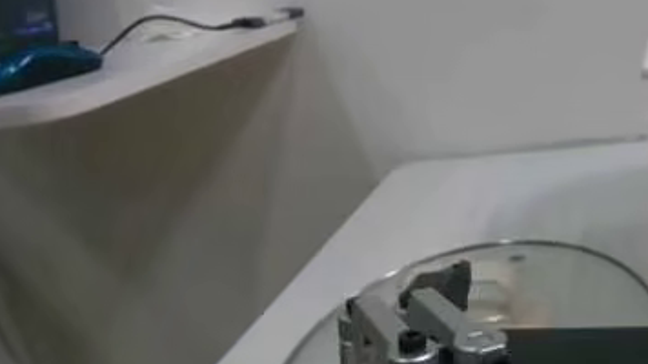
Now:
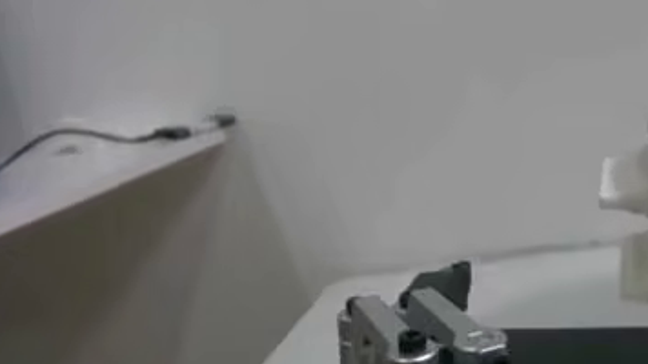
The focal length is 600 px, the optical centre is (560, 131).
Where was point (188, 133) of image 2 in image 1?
[263, 23]
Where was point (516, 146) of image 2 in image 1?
[568, 39]
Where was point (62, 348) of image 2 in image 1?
[164, 218]
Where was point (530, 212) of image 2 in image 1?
[581, 104]
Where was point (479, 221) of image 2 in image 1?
[532, 112]
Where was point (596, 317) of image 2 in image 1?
[641, 201]
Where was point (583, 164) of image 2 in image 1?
[634, 59]
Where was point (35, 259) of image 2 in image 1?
[135, 139]
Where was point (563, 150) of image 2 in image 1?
[614, 44]
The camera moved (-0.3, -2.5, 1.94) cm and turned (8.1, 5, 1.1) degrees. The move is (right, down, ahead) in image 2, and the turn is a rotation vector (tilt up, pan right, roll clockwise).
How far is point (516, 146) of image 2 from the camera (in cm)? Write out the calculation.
Match in image 1: (568, 39)
Lens distortion: small
Corrected for the turn = (568, 39) rotated by (-8.1, -5, -1.1) degrees = (515, 125)
Shift in y = 125 - 146 = -21 px
Pixels from centre = 125 - 131 = -6 px
Depth = (focal length * move down - pixels from centre * move ahead) / shift = (600 * (-2.5) - (-6) * 1.94) / (-21) = (-1500 - (-11.64)) / (-21) = -1488.36 / (-21) = 70.9 cm
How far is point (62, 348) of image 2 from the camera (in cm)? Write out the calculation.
Match in image 1: (164, 218)
Lens distortion: too large to triangulate
Depth by eye: about 77.1 cm
